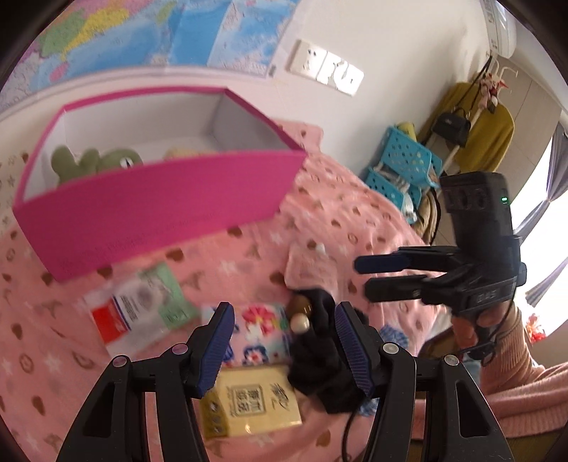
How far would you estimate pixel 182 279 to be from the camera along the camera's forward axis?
19.4cm

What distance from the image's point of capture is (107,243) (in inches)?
5.81

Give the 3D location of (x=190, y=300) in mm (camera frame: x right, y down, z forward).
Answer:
(-86, 47, 184)

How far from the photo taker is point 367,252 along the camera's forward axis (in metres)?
0.30

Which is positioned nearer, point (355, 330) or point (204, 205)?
point (355, 330)

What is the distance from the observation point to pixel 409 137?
0.68m

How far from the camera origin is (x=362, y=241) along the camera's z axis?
331 millimetres

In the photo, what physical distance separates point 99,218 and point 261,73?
40.9 centimetres

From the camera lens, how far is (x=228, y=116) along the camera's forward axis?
317 millimetres

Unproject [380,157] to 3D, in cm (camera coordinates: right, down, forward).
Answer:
(44.6, -42.9, 88.5)

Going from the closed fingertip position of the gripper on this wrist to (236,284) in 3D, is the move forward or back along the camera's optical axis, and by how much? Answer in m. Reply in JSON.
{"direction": "forward", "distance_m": 0.083}

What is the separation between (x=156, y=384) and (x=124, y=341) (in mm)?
118

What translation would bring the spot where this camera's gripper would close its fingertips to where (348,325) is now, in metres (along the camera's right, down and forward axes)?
(0.029, -0.001, -0.040)

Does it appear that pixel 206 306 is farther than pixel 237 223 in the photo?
No

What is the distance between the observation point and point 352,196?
1.369 ft

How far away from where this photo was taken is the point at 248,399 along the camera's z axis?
4.92 inches

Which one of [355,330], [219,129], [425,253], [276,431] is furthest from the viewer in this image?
[219,129]

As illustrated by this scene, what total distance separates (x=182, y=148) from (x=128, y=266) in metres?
0.24

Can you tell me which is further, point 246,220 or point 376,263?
point 246,220

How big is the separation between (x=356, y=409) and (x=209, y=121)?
0.48 meters

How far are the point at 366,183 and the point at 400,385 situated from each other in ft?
3.19

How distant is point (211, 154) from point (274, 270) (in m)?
0.14

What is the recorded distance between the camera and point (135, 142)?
0.920ft

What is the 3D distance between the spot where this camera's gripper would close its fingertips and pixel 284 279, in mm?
99

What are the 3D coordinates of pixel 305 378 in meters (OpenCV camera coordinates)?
(0.015, 0.096, 0.142)

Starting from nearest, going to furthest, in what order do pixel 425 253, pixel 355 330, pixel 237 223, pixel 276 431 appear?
pixel 355 330
pixel 276 431
pixel 425 253
pixel 237 223

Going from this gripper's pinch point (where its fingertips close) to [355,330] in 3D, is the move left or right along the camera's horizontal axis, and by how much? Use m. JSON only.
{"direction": "right", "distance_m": 0.030}
